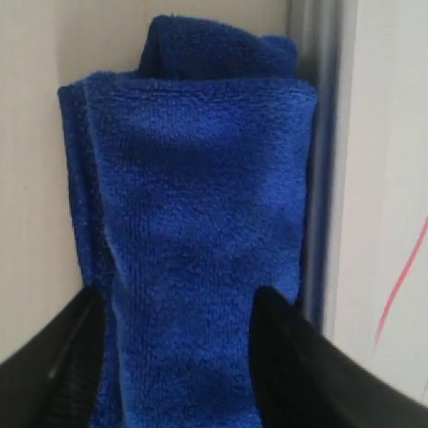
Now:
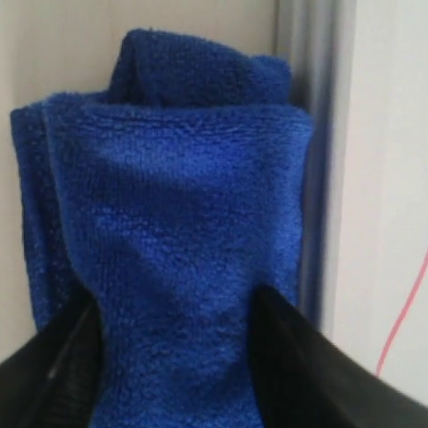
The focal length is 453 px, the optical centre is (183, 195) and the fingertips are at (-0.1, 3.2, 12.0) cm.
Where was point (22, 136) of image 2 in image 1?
[69, 110]
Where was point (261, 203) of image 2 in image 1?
[264, 161]
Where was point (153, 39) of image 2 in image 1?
[173, 23]
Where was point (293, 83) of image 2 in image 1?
[304, 59]
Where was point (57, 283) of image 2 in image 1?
[97, 234]
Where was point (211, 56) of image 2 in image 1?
[223, 37]
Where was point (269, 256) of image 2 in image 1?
[273, 209]
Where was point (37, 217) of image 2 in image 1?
[81, 177]
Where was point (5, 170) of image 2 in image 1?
[56, 139]
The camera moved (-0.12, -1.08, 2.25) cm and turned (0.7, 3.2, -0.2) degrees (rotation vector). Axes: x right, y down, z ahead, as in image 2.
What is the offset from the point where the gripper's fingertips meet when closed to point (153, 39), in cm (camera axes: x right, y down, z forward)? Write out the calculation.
Match in image 1: (173, 23)
Lens distortion: small
Without the rotation = (173, 23) rotated by (-0.7, -3.2, 0.2) degrees = (148, 29)
Disparity in y = 29 - 39 = -10 px
Pixels from centre = 29 - 195 = -166 px
Depth = (focal length × move down - pixels from centre × move ahead) / disparity = (453 × (-1.08) - (-166) × 2.25) / (-10) = (-489.24 - (-373.5)) / (-10) = -115.74 / (-10) = 11.6 cm
Right of the camera = (x - centre x) × depth / focal length = (153 - 183) × 11.6 / 453 = -0.8 cm
Down from the camera = (y - centre y) × depth / focal length = (39 - 195) × 11.6 / 453 = -4.0 cm
Offset = (right, down, depth) - fingertips = (-0.8, -4.0, 11.6) - (-0.1, 3.2, 12.0) = (-0.7, -7.2, -0.4) cm
Would closing now pinch that exact spot? no
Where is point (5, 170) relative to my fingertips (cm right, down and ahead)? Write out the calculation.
Match in image 1: (56, 139)
Lens distortion: small
Without the rotation = (56, 139) rotated by (-0.7, -3.2, 0.2) degrees = (29, 143)
Disparity in y = 143 - 170 = -27 px
Pixels from centre = 143 - 195 = -52 px
Depth = (focal length × move down - pixels from centre × move ahead) / disparity = (453 × (-1.08) - (-52) × 2.25) / (-27) = (-489.24 - (-117)) / (-27) = -372.24 / (-27) = 13.8 cm
Right of the camera = (x - centre x) × depth / focal length = (5 - 183) × 13.8 / 453 = -5.4 cm
Down from the camera = (y - centre y) × depth / focal length = (170 - 195) × 13.8 / 453 = -0.8 cm
Offset = (right, down, depth) - fingertips = (-5.4, -0.8, 13.8) - (-0.1, 3.2, 12.0) = (-5.3, -4.0, 1.8) cm
Would closing now pinch that exact spot? no
